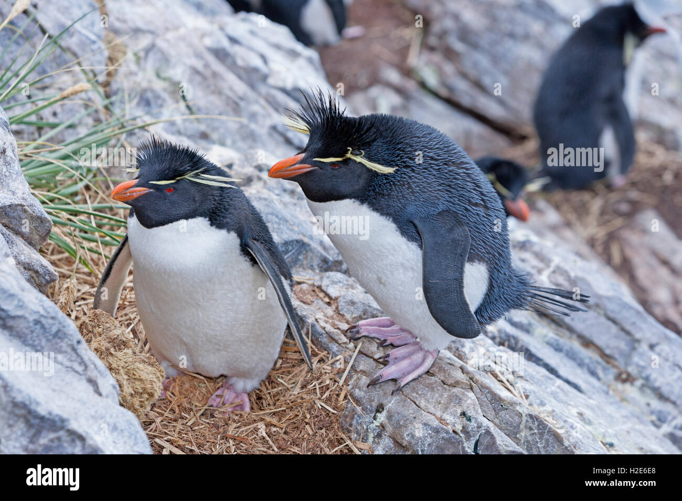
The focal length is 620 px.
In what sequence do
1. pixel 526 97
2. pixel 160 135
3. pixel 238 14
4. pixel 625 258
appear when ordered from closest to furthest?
pixel 160 135 < pixel 238 14 < pixel 625 258 < pixel 526 97

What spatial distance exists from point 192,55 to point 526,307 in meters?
2.69

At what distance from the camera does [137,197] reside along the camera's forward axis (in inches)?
80.1

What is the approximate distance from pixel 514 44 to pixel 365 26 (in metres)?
1.83

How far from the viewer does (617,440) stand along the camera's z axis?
2695mm

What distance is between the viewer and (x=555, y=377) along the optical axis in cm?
299

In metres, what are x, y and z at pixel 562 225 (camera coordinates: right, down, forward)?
(2.20, -0.25, 6.13)

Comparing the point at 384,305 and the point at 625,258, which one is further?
the point at 625,258

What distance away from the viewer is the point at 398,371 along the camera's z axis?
7.89 ft

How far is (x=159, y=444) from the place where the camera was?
215 cm

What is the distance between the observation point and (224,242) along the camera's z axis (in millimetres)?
2162

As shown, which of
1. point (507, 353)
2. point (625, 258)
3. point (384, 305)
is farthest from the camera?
point (625, 258)

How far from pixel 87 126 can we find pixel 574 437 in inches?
113

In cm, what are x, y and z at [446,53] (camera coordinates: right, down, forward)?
(123, -230, 724)

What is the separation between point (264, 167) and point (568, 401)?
1890 millimetres

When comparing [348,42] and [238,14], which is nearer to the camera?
[238,14]

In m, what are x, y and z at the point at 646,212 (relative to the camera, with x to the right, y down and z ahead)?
(3.17, -0.39, 6.43)

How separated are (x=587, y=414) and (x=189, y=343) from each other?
5.79 ft

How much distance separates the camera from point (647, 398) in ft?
11.0

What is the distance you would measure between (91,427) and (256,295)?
831 mm

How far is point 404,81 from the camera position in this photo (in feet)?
23.0

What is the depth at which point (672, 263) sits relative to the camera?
5.83 meters

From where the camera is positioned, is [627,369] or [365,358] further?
[627,369]
